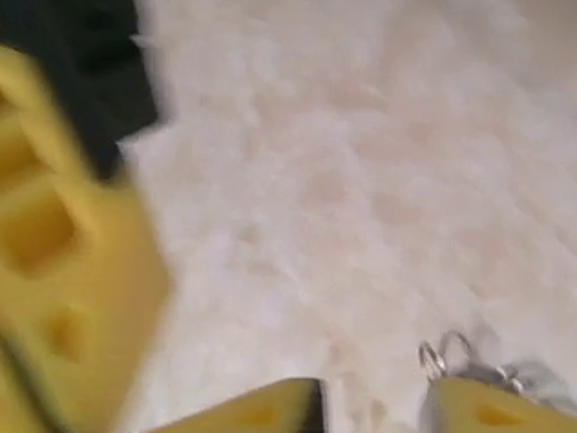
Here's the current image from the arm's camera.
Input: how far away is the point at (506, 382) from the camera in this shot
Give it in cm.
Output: Around 29.6 cm.
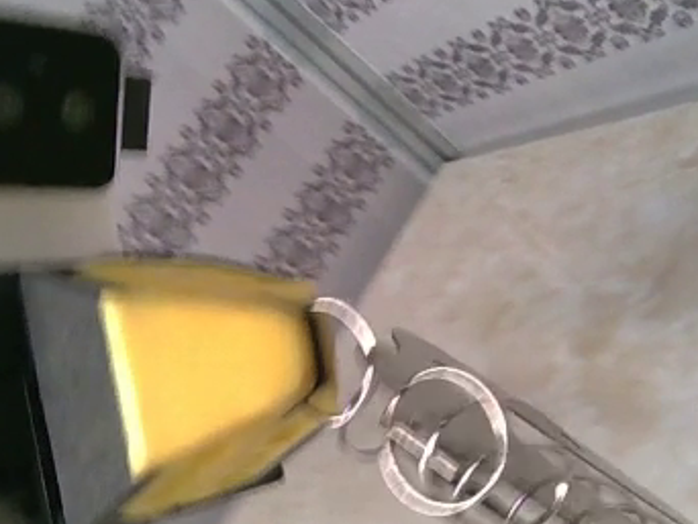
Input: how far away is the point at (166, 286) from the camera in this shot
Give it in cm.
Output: Around 14.6 cm.
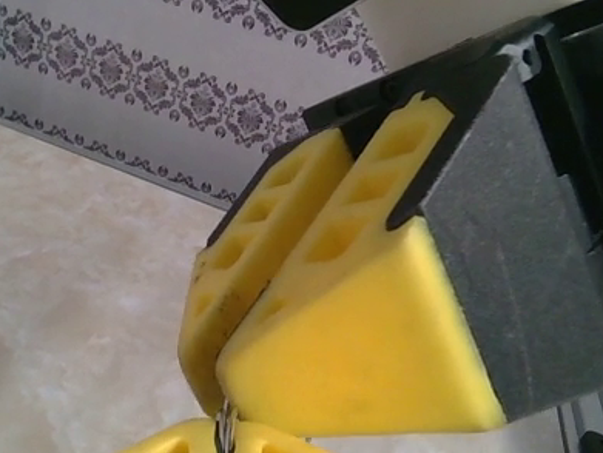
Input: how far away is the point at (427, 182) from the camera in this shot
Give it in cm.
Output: Around 9.1 cm.
